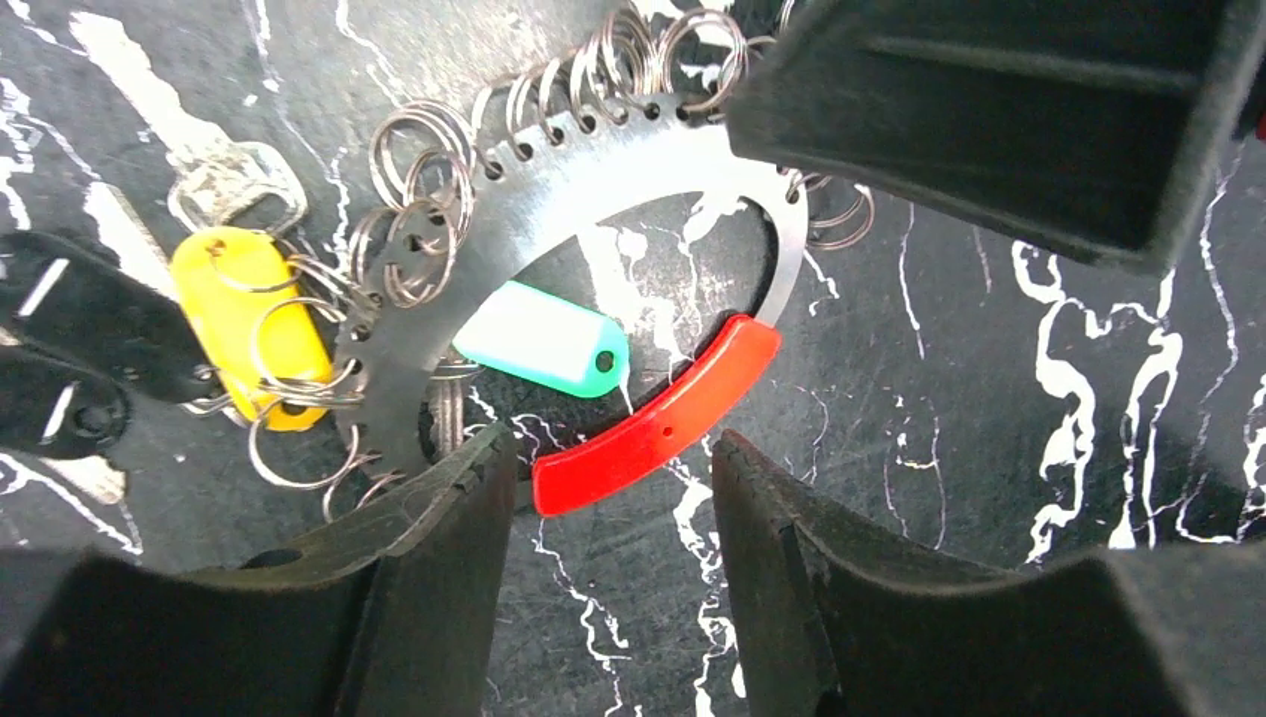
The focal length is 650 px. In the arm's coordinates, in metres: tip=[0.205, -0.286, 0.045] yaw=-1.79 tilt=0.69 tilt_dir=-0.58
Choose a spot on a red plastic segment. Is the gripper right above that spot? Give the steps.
Red plastic segment: pixel (591, 471)
Going straight down, the gripper lands at: (583, 405)
Gap right in the image ≈ 0.001 m
Gap up in the image ≈ -0.017 m
Image right, in the arm's axes = (cos(yaw), sin(yaw)) = (cos(-1.79), sin(-1.79)) = (-0.217, -0.976)
Image up, in the arm's axes = (-sin(yaw), cos(yaw)) = (0.976, -0.217)
Move = gap right × image right + gap up × image up = 0.001 × (-0.217, -0.976) + (-0.017) × (0.976, -0.217) = (-0.017, 0.003) m
Target = tip + move = (0.205, -0.286) + (-0.017, 0.003) = (0.188, -0.283) m
Length of the move = √((-0.017)² + 0.003²) = 0.017 m
Lined up (within 0.02 m)? 0.017 < 0.02, so yes
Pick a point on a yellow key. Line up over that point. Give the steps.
Yellow key: pixel (226, 262)
Going straight down, the gripper lands at: (583, 405)
Gap right in the image ≈ -0.080 m
Gap up in the image ≈ 0.042 m
Image right, in the arm's axes = (cos(yaw), sin(yaw)) = (cos(-1.79), sin(-1.79)) = (-0.217, -0.976)
Image up, in the arm's axes = (-sin(yaw), cos(yaw)) = (0.976, -0.217)
Move = gap right × image right + gap up × image up = -0.080 × (-0.217, -0.976) + 0.042 × (0.976, -0.217) = (0.058, 0.069) m
Target = tip + move = (0.205, -0.286) + (0.058, 0.069) = (0.263, -0.217) m
Length of the move = √(0.058² + 0.069²) = 0.090 m
Already lined up (within 0.02 m)? 0.090 ≥ 0.02, so no
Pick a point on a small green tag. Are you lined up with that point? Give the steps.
Small green tag: pixel (533, 336)
Going straight down, the gripper lands at: (583, 405)
Gap right in the image ≈ -0.014 m
Gap up in the image ≈ 0.021 m
Image right, in the arm's axes = (cos(yaw), sin(yaw)) = (cos(-1.79), sin(-1.79)) = (-0.217, -0.976)
Image up, in the arm's axes = (-sin(yaw), cos(yaw)) = (0.976, -0.217)
Move = gap right × image right + gap up × image up = -0.014 × (-0.217, -0.976) + 0.021 × (0.976, -0.217) = (0.024, 0.009) m
Target = tip + move = (0.205, -0.286) + (0.024, 0.009) = (0.229, -0.277) m
Length of the move = √(0.024² + 0.009²) = 0.026 m
Lined up (within 0.02 m)? 0.026 ≥ 0.02, so no
